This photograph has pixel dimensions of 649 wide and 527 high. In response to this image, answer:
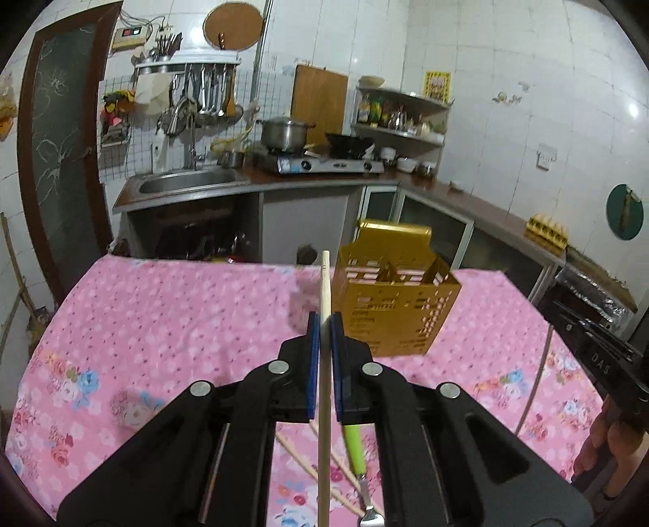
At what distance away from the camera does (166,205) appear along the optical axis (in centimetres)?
84.6

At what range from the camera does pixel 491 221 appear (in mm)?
1070

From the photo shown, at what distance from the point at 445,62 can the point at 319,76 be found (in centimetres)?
109.2

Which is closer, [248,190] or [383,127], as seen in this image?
[248,190]

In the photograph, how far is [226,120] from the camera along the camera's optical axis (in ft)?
3.944

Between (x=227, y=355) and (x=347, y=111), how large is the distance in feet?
6.200

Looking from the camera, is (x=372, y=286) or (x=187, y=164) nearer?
(x=372, y=286)

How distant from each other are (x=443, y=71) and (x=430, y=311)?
2.137 metres

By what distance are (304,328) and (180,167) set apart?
51.90 inches

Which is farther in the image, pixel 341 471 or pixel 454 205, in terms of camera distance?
pixel 454 205

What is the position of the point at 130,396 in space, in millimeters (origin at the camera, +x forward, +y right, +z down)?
(197, -231, 165)

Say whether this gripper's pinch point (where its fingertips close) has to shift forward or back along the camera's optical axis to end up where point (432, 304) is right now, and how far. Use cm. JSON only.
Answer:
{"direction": "forward", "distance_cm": 15.6}

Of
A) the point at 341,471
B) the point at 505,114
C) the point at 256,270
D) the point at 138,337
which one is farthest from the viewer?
the point at 505,114

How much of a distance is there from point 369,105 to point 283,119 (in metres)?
0.886

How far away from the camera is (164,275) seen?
1.310ft

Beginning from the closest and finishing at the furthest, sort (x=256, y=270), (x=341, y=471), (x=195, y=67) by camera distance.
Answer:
(x=341, y=471), (x=256, y=270), (x=195, y=67)

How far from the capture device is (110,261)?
0.391m

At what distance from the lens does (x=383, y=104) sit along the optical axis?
161.5 cm

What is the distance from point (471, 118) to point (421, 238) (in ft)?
5.890

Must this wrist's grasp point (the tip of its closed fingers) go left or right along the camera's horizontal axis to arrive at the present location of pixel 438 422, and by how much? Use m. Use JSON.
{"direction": "right", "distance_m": 0.034}

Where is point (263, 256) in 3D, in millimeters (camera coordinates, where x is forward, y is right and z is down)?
(1202, -297, -12)

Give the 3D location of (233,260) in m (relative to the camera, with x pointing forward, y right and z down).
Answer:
(1.281, -0.486, 0.011)

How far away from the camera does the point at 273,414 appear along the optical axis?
0.063 meters

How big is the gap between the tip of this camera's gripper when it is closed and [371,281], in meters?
0.229

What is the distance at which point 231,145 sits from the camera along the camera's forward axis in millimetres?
1279

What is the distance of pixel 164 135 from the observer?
101.0cm

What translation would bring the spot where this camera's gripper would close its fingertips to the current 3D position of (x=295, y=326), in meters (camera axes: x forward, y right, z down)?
(0.227, -0.043, 0.065)
